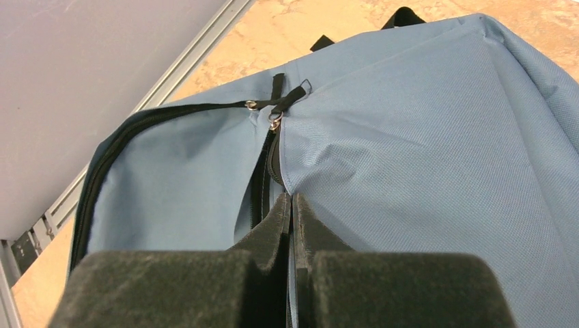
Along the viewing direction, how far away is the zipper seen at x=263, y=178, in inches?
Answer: 9
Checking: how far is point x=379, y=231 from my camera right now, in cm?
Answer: 19
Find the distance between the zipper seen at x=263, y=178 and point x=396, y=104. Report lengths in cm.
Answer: 11
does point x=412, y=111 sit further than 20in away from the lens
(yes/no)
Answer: no
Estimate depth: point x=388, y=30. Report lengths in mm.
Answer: 262
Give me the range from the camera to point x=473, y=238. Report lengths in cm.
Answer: 17
